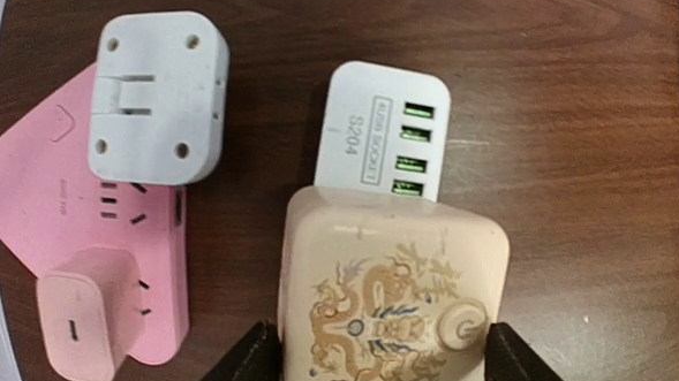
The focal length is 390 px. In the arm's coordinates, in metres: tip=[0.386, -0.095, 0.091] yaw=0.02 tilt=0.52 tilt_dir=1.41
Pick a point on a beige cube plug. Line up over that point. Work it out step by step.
Beige cube plug: pixel (393, 281)
Going straight down, the gripper lands at: (383, 342)
Error right in the picture ≈ 0.001 m
Error up in the picture ≈ 0.020 m
Picture right, in the arm's axes = (cos(yaw), sin(yaw)) = (cos(0.02), sin(0.02)) = (1.000, 0.020)
Picture up, in the arm's axes = (-sin(yaw), cos(yaw)) = (-0.020, 1.000)
Move = error right * picture right + error up * picture up = 0.001 * (1.000, 0.020) + 0.020 * (-0.020, 1.000) = (0.001, 0.020) m
Target = tip + move = (0.386, -0.095) + (0.001, 0.020) = (0.387, -0.075) m
Length of the move = sqrt(0.001^2 + 0.020^2) = 0.02002 m
Already lined up (within 0.02 m)? 0.02002 >= 0.02, so no
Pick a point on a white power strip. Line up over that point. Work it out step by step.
White power strip: pixel (385, 122)
Going straight down, the gripper lands at: (383, 342)
Error right in the picture ≈ 0.006 m
Error up in the picture ≈ 0.066 m
Picture right, in the arm's axes = (cos(yaw), sin(yaw)) = (cos(0.02), sin(0.02)) = (1.000, 0.020)
Picture up, in the arm's axes = (-sin(yaw), cos(yaw)) = (-0.020, 1.000)
Move = error right * picture right + error up * picture up = 0.006 * (1.000, 0.020) + 0.066 * (-0.020, 1.000) = (0.005, 0.066) m
Target = tip + move = (0.386, -0.095) + (0.005, 0.066) = (0.391, -0.029) m
Length of the move = sqrt(0.005^2 + 0.066^2) = 0.066 m
Already lined up (within 0.02 m)? 0.066 >= 0.02, so no
